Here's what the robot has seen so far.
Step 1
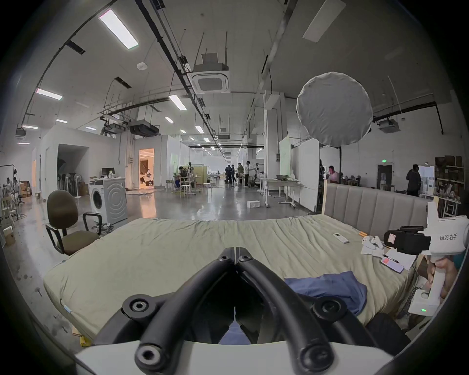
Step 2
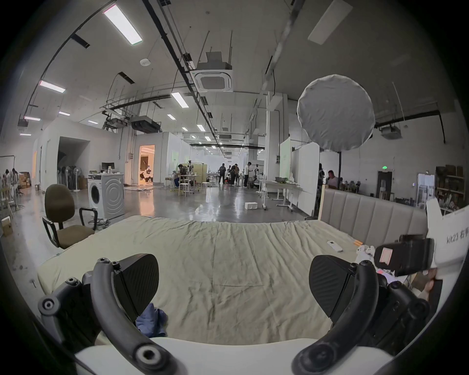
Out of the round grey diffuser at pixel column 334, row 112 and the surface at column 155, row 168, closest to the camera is the round grey diffuser at pixel column 334, row 112.
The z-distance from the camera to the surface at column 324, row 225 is 1.15 meters.
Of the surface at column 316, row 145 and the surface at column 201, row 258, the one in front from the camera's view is the surface at column 201, row 258.
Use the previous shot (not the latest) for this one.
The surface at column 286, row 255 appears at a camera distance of 0.67 meters.
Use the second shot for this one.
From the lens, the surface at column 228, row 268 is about 0.60 meters away.
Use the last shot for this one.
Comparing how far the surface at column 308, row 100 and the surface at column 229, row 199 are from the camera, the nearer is the surface at column 308, row 100.
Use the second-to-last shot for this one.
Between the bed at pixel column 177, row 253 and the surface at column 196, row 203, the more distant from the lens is the surface at column 196, row 203.
